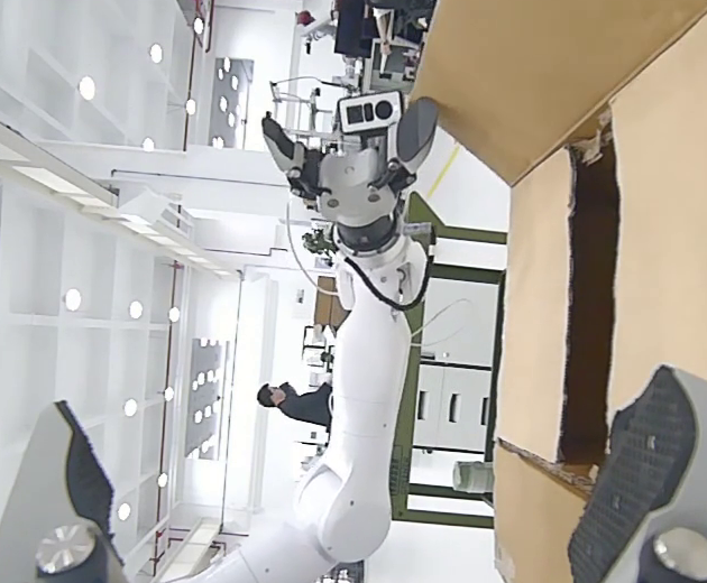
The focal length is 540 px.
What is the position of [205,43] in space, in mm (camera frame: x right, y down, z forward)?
(-1801, -2946, 6804)

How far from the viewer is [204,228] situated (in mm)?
6921

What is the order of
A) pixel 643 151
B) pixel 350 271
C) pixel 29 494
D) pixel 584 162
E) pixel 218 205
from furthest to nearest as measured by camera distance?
pixel 218 205, pixel 350 271, pixel 584 162, pixel 643 151, pixel 29 494

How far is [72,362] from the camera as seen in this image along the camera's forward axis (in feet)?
16.781

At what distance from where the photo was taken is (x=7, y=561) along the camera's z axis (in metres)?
0.076

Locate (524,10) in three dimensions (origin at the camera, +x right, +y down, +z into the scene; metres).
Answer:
(0.093, -0.155, 0.311)

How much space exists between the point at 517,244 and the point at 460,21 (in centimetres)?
19.5

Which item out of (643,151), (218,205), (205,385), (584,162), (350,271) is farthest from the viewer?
(205,385)

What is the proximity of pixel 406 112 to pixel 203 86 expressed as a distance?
276.45 inches

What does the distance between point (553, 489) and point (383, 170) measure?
29.8 cm

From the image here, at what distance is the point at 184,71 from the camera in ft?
21.715

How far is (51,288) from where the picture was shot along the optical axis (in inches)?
195.41

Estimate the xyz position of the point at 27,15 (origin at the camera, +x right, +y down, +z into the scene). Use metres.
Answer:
(-2.488, -2.094, 4.289)

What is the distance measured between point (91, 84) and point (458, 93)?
557.3 cm

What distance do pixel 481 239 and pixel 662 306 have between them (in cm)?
98.4

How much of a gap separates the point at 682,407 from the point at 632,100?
0.868 feet

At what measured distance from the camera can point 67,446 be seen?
9.6 centimetres

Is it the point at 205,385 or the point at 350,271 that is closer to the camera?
the point at 350,271

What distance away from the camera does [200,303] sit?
6.861 meters

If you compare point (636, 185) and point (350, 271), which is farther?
point (350, 271)

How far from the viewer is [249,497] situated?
6410 millimetres

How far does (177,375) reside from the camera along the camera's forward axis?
6754 millimetres
